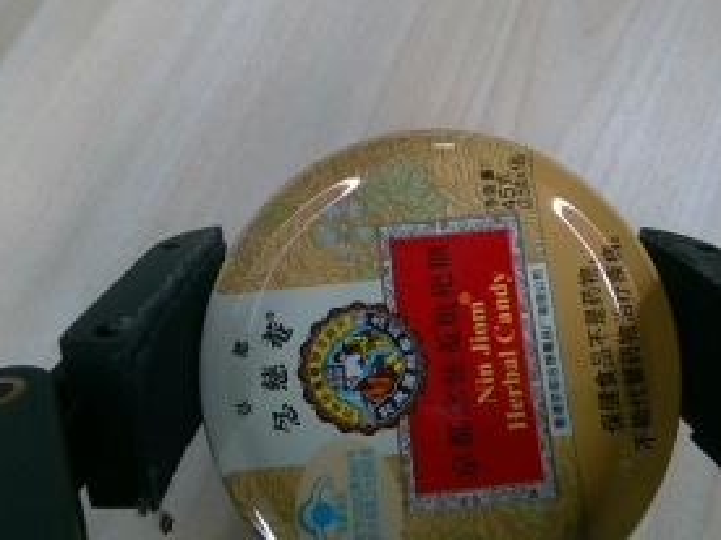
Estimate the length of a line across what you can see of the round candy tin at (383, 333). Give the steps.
True size ≈ 6.5 cm
Edges: (205, 333), (672, 333)
Size in pixels = 672 − 205 = 467 px
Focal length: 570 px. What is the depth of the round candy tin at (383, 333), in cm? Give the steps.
Depth = focal length × true size ÷ size in pixels = 570 × 6.5 ÷ 467 = 7.9 cm
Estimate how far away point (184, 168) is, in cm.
12.4
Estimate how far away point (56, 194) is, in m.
0.122
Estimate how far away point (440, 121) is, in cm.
12.8
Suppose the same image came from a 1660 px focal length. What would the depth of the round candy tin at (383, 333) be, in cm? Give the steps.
Depth = focal length × true size ÷ size in pixels = 1660 × 6.5 ÷ 467 = 23.1 cm
